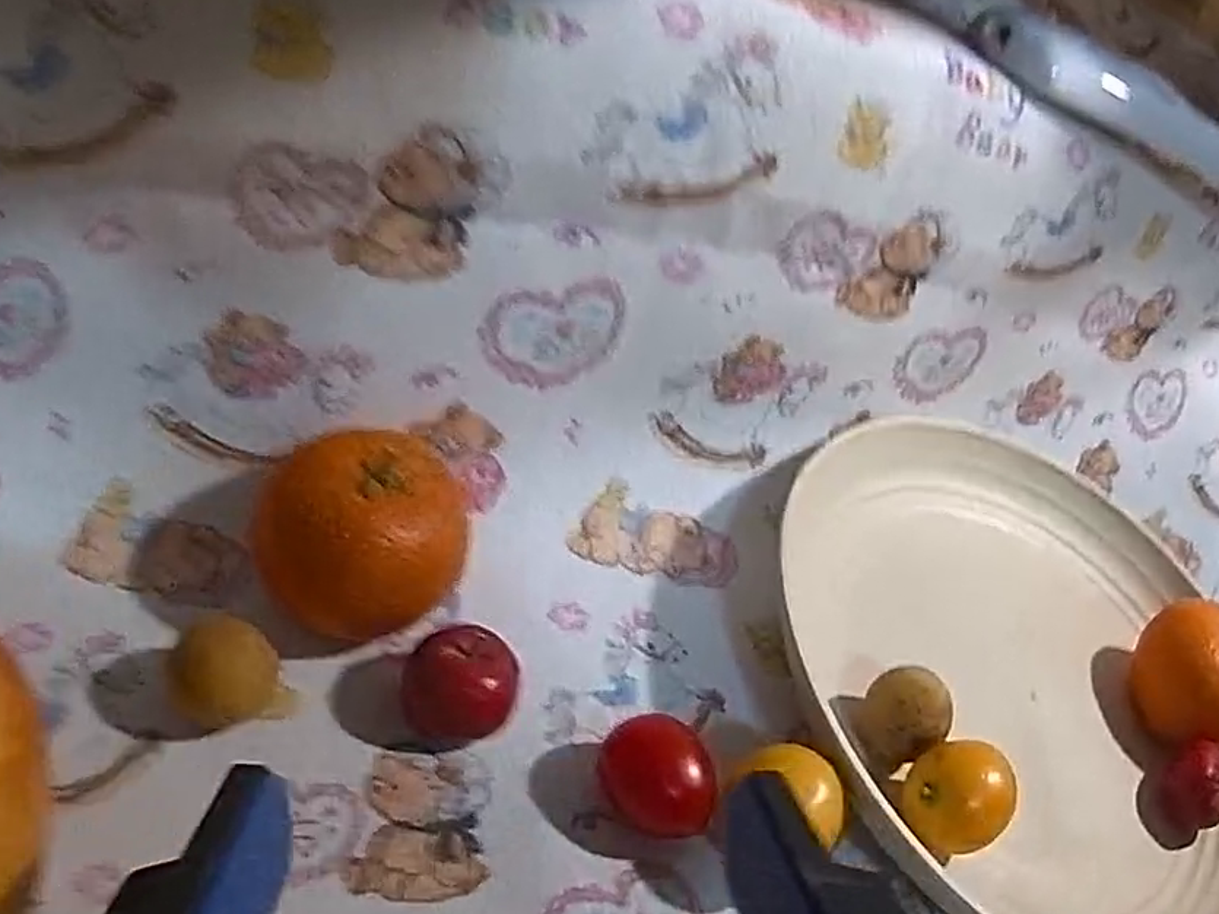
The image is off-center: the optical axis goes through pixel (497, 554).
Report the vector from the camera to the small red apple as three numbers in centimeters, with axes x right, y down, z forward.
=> (-0.9, 2.8, 18.7)
